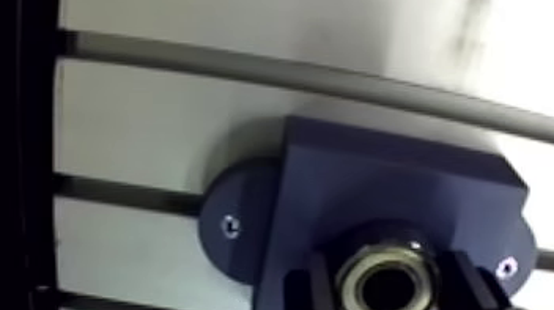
| the blue housing at (397, 186) distance from lens | 6.8 inches |
| which farther the spot at pixel (321, 299) or the spot at pixel (268, 14) | the spot at pixel (268, 14) |
| distance from camera to the spot at pixel (329, 82) | 7.5 inches |
| the spot at pixel (436, 101) camera range | 7.6 inches |
| camera range to the spot at pixel (51, 288) | 8.5 inches |
